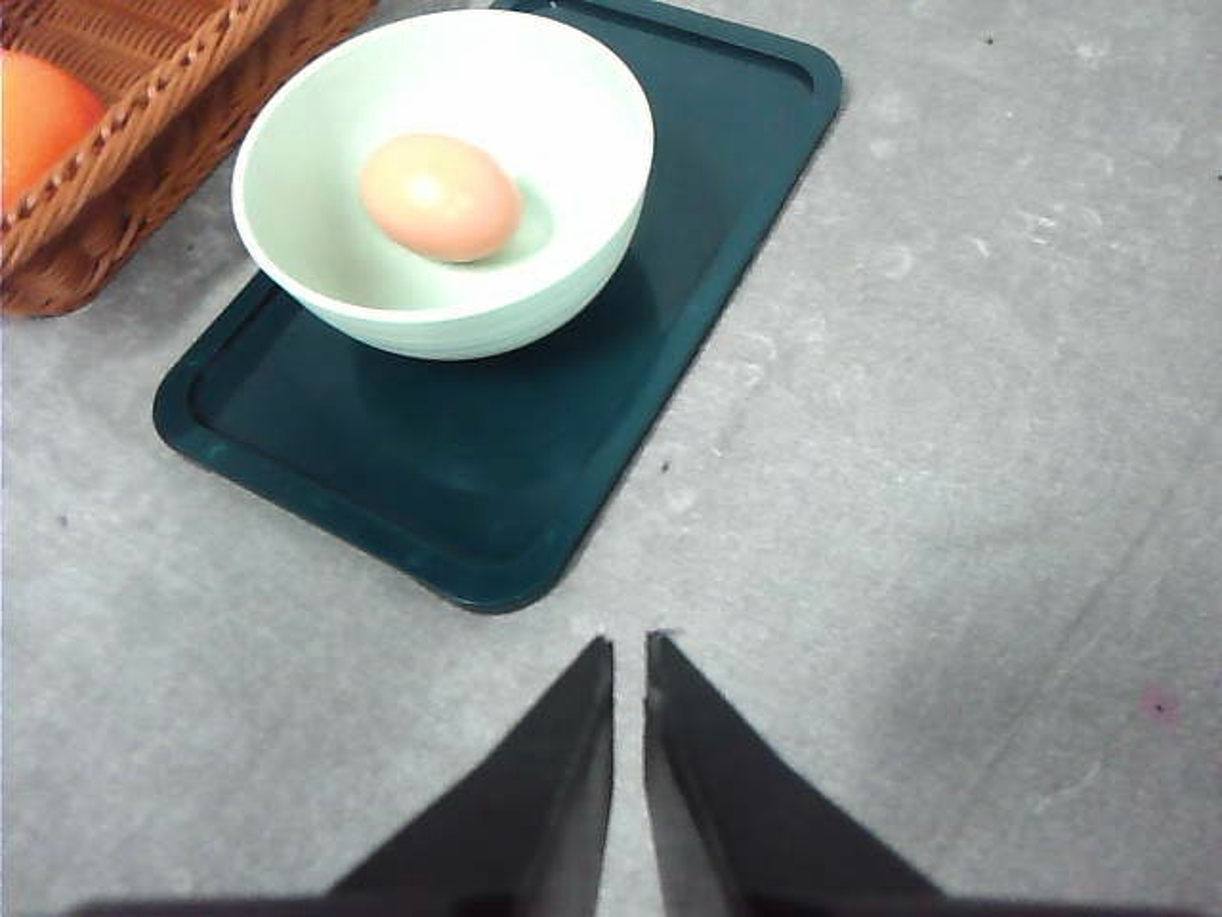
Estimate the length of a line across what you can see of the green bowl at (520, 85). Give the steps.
True size ≈ 12.4 cm
Edge pixels: (249, 132), (634, 224)
Size in the image = √((634 - 249)² + (224 - 132)²) = 396 px
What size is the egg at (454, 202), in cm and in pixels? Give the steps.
True size ≈ 5.4 cm
Edge pixels: (367, 159), (514, 232)
Size in the image = √((514 - 367)² + (232 - 159)²) = 164 px
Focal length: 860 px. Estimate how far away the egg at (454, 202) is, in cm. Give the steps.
Depth = focal length · true size / size in the image = 860 · 5.4 / 164 = 28.3 cm
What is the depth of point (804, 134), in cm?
34.1
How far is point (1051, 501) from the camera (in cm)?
27.3
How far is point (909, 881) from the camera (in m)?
0.068
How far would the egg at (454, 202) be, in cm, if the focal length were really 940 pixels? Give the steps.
Depth = focal length · true size / size in the image = 940 · 5.4 / 164 = 31.0 cm
